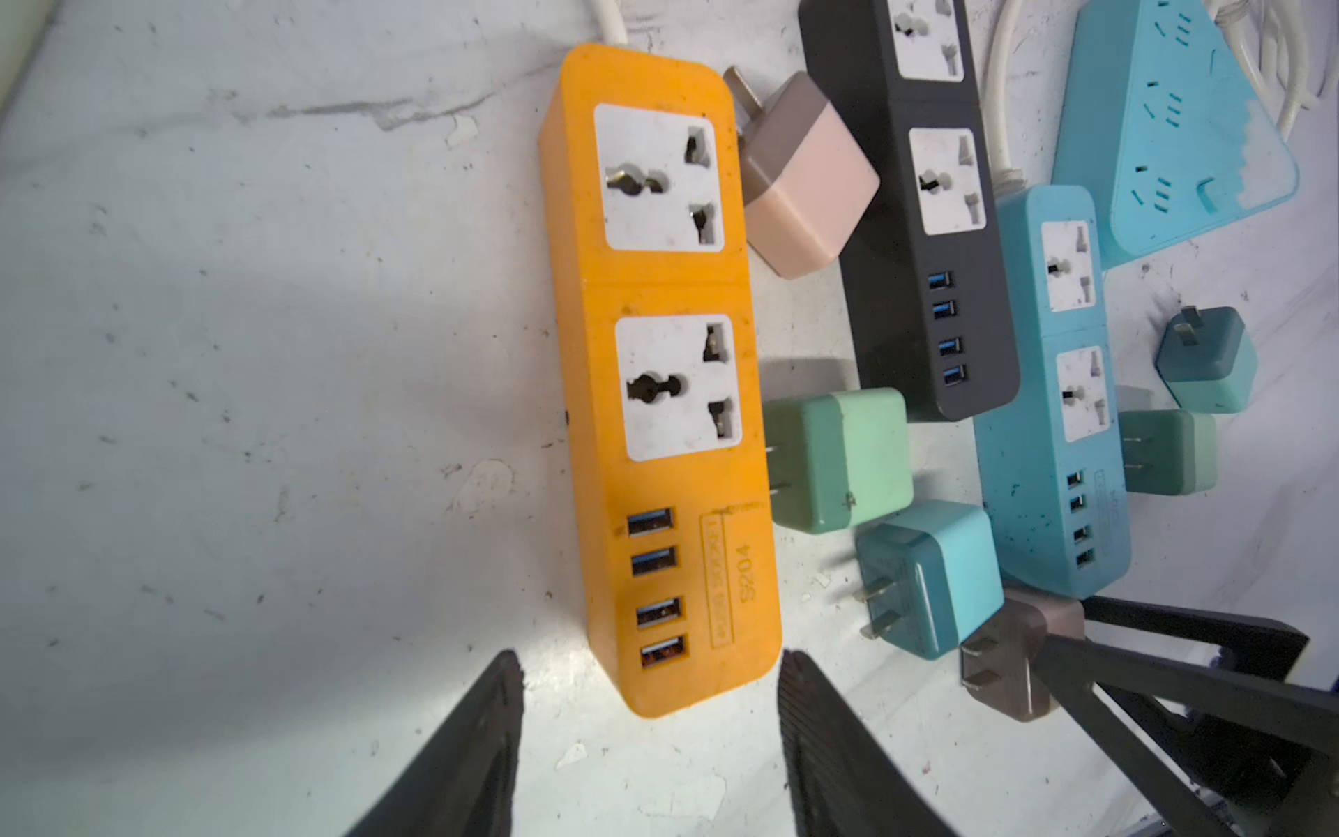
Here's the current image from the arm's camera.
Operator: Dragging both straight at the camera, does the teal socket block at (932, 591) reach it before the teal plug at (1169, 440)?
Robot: yes
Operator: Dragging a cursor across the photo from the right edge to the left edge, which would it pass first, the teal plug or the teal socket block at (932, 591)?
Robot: the teal plug
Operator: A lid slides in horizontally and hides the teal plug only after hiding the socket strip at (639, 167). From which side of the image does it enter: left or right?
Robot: left
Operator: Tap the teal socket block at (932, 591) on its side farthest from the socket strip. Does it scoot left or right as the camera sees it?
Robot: left
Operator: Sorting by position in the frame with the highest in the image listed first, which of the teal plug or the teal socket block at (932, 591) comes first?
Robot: the teal plug
